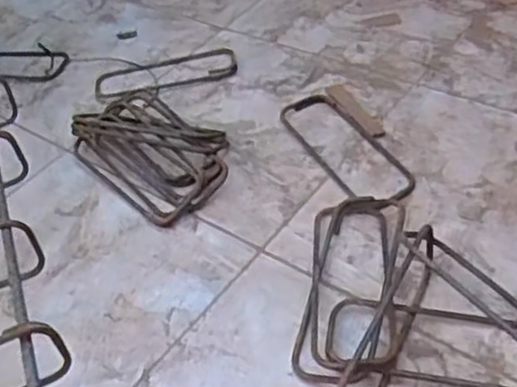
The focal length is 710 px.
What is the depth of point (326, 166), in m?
1.03
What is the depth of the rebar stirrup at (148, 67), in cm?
125.0
